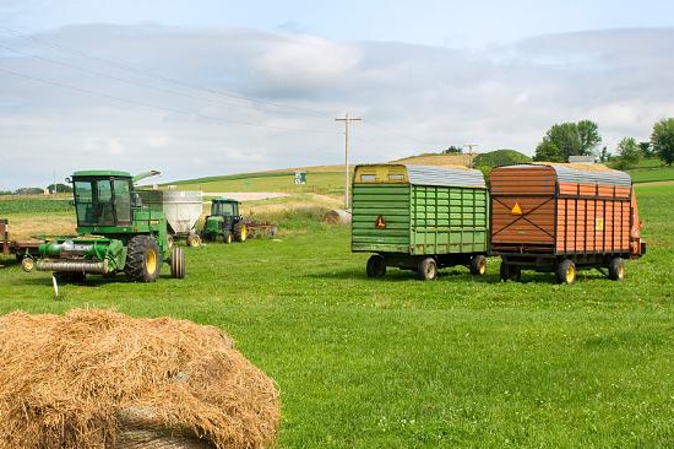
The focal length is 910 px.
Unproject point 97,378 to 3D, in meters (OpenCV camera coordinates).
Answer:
(-1.55, 1.00, 5.80)

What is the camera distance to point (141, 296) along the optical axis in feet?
68.3

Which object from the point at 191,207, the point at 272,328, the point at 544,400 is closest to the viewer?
the point at 544,400

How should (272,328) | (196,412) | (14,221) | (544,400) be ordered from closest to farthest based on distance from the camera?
(196,412) → (544,400) → (272,328) → (14,221)

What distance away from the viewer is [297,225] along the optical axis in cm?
5381

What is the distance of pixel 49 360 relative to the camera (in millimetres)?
6149

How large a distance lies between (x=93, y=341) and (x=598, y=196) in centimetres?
2000

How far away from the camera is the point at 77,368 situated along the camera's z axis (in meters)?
5.97

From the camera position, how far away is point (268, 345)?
40.8ft

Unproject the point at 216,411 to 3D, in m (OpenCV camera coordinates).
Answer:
(-0.78, 1.21, 5.81)

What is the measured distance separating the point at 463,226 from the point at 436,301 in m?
7.14

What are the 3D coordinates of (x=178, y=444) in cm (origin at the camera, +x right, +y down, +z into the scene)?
(-102, 141, 576)

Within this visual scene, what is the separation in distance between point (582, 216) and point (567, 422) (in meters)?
16.0

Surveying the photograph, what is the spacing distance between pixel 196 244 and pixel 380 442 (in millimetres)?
34648

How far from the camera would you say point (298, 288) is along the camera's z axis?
21.7 meters

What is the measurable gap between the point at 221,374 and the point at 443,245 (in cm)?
1926

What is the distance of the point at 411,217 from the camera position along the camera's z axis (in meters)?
24.0

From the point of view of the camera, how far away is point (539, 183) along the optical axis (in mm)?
22969

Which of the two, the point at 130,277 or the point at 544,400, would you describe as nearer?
the point at 544,400

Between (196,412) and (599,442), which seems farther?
(599,442)

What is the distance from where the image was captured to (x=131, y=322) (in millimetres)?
6725

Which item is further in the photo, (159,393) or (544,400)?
(544,400)

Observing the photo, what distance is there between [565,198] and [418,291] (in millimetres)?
4717
